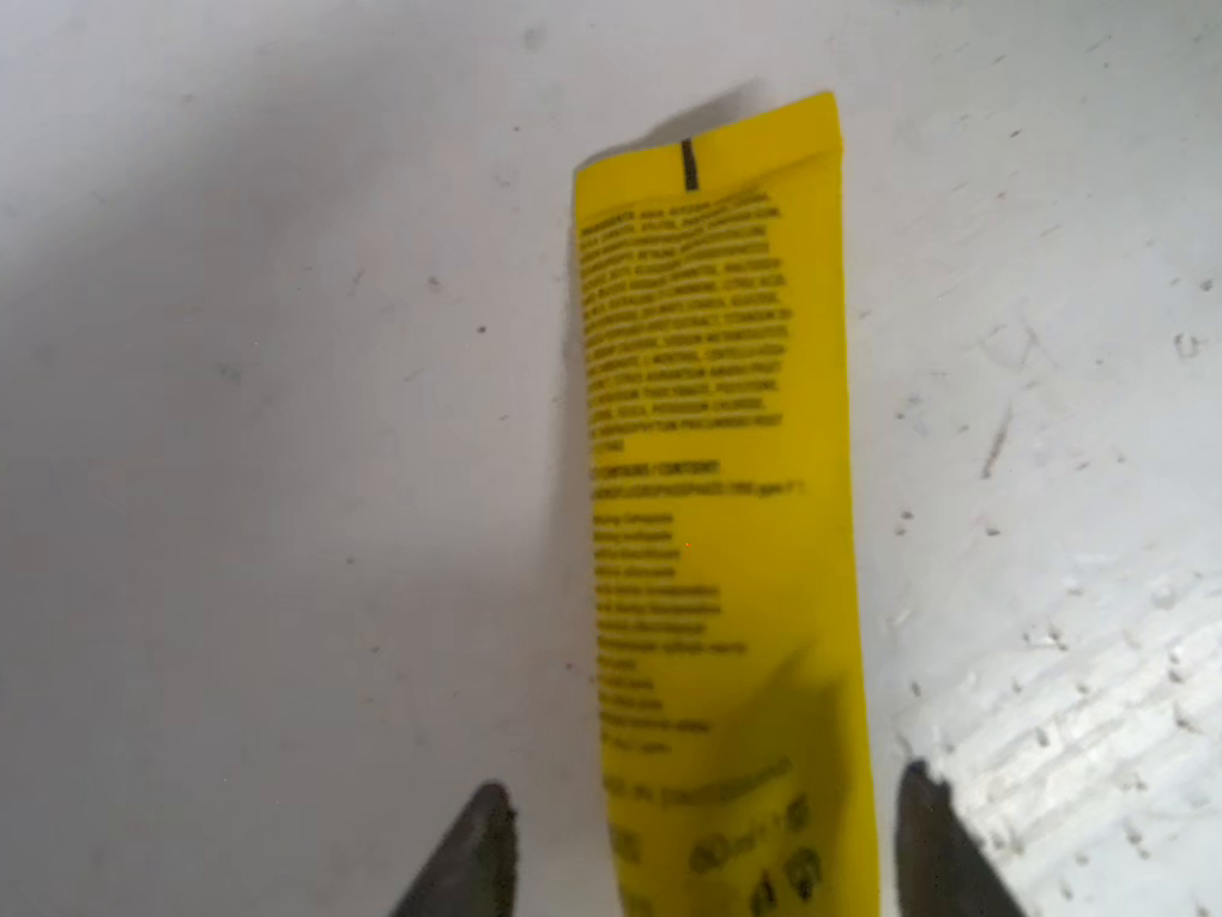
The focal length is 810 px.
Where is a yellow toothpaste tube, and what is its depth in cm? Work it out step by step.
Pixel: (723, 464)
Edges: (595, 605), (857, 592)
Size in the image = sqrt((857 - 595)^2 + (605 - 592)^2) = 262 px
True size ≈ 3.4 cm
Depth = focal length * true size / size in the image = 810 * 3.4 / 262 = 10.5 cm
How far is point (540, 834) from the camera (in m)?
0.121
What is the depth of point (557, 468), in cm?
12.4
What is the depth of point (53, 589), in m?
0.128
